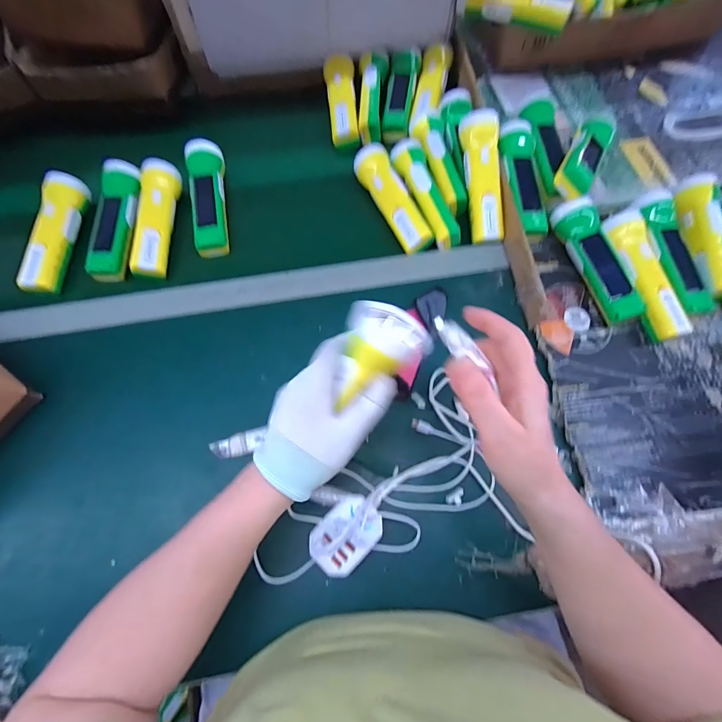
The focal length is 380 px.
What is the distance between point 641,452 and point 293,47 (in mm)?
783

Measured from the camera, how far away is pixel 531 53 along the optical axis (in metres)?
0.64

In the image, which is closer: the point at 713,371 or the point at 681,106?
the point at 713,371

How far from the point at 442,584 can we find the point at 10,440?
0.51m

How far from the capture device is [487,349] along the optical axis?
0.31m

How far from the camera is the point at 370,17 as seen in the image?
2.014 feet

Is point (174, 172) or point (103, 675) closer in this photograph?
point (103, 675)

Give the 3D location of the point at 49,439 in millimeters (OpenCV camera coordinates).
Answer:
(-361, 91, 443)

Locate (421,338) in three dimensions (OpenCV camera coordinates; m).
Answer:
(0.048, -0.017, 0.302)

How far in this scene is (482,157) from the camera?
519mm

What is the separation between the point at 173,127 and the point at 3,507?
2.015ft

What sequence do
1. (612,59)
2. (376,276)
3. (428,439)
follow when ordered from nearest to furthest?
(428,439), (376,276), (612,59)

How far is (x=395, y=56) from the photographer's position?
2.145 feet

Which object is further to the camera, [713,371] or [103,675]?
[713,371]

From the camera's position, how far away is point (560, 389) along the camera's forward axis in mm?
454

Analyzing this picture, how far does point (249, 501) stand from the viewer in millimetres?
292

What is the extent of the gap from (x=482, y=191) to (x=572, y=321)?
211 mm

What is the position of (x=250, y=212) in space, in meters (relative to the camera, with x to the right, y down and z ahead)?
(-0.165, -0.222, 0.573)

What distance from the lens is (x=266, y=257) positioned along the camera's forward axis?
0.57m

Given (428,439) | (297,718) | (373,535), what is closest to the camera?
(297,718)

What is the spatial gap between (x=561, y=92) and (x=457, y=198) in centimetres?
30.7

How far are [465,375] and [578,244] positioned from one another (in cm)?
34.7

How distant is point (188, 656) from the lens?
29.4cm
